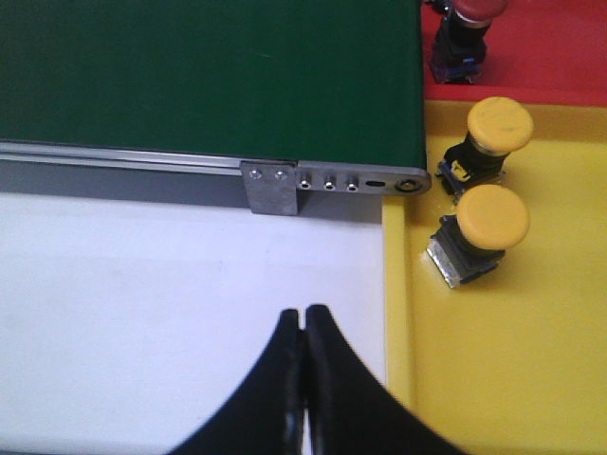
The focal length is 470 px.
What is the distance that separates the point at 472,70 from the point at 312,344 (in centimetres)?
32.9

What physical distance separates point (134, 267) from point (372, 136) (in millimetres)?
182

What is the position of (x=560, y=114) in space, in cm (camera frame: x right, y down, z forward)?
(18.8, -7.4, 34.2)

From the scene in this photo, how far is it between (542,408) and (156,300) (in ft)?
0.817

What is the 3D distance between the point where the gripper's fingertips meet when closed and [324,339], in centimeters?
2.4

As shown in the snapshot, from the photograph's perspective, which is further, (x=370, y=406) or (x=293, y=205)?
(x=293, y=205)

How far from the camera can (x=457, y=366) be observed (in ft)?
0.955

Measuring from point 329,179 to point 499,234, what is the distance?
0.321 feet

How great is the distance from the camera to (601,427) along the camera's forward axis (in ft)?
0.901

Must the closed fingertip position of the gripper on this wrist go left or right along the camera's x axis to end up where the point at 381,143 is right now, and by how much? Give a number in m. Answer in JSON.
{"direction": "right", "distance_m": 0.046}

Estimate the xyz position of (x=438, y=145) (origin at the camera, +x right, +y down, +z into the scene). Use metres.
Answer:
(0.106, -0.055, 0.360)

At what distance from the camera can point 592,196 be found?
0.339 metres

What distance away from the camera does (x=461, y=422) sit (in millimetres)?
278

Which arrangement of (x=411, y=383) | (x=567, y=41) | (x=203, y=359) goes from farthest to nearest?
(x=567, y=41)
(x=203, y=359)
(x=411, y=383)

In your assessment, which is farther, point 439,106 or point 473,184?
point 439,106

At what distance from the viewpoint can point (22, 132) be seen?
0.929ft

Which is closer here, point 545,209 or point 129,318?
point 129,318

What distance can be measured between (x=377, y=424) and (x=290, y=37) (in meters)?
0.290

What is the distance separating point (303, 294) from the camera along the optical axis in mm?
313

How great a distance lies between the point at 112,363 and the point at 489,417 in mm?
232

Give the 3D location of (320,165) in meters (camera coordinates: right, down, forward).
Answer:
(0.012, -0.030, 0.273)

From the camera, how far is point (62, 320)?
0.307 meters

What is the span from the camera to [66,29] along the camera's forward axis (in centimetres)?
31.6

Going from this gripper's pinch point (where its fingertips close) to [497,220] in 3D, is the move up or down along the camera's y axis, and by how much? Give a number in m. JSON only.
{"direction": "up", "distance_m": 0.030}

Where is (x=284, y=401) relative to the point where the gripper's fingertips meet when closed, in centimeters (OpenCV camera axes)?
(-0.6, -0.3, -4.3)

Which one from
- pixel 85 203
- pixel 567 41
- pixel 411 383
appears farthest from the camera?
pixel 567 41

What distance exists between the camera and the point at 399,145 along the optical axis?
280 millimetres
